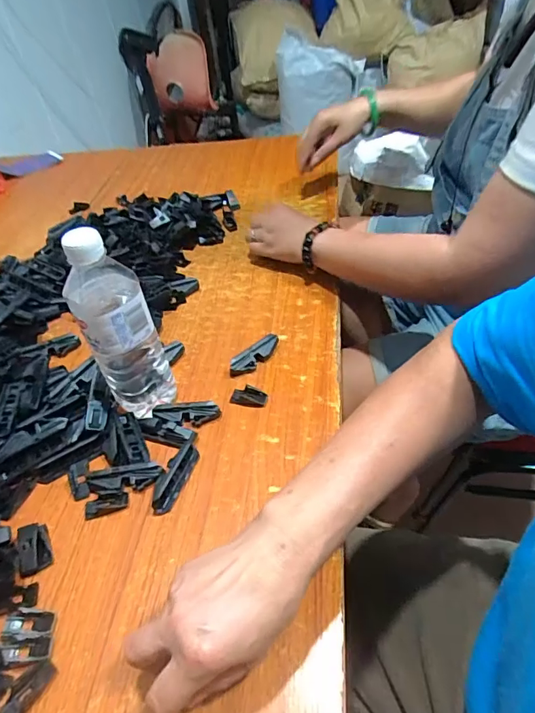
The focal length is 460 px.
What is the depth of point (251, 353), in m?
0.54
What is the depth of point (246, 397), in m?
0.50
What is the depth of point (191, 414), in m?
0.49
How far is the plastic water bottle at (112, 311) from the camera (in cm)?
46.1
